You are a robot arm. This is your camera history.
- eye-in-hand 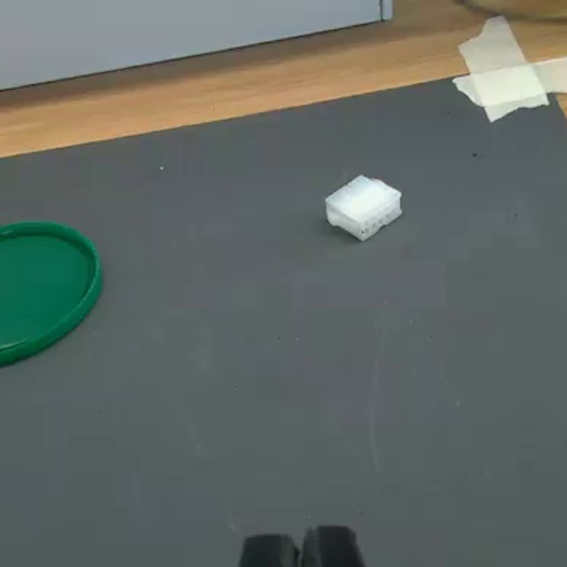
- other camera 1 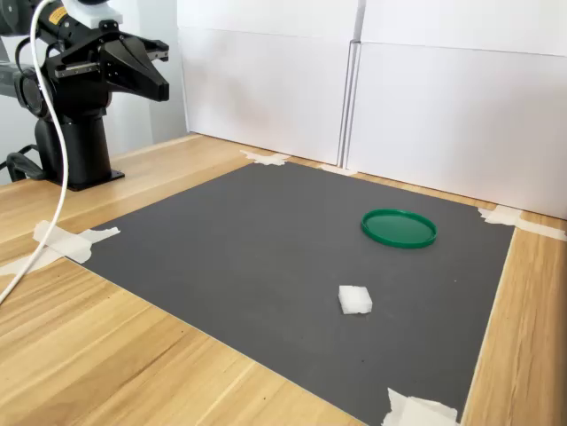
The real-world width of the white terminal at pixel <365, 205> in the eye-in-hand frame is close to 0.030 m.
